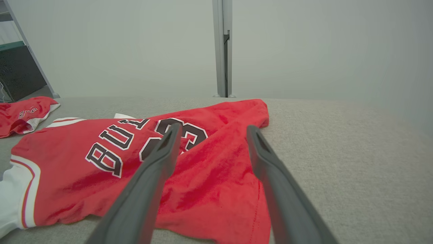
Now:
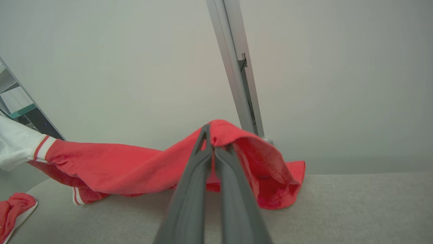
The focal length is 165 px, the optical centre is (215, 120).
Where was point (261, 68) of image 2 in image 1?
[238, 43]
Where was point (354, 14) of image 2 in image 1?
[294, 20]
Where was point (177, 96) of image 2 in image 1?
[173, 53]
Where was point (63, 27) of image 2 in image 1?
out of view
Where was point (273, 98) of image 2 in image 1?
[242, 66]
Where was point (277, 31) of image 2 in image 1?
[251, 20]
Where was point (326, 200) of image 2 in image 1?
[261, 100]
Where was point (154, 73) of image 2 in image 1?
[159, 31]
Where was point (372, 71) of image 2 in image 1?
[300, 57]
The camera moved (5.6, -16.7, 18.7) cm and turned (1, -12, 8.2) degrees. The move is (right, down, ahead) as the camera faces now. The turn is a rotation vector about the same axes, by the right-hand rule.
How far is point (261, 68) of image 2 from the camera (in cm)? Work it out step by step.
Same point in image 1: (238, 43)
Lens distortion: small
Without the rotation = (238, 43) rotated by (-1, 12, -8.2) degrees = (263, 38)
Parallax in y = 38 - 68 = -30 px
Pixels from centre = 38 - 120 = -82 px
Depth = (focal length * move down - pixels from centre * move ahead) / parallax = (165 * (-16.7) - (-82) * 18.7) / (-30) = (-2755.5 - (-1533.4)) / (-30) = -1222.1 / (-30) = 40.7 cm
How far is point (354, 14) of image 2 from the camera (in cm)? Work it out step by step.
Same point in image 1: (294, 20)
Lens distortion: too large to triangulate
Depth ~ 30.0 cm
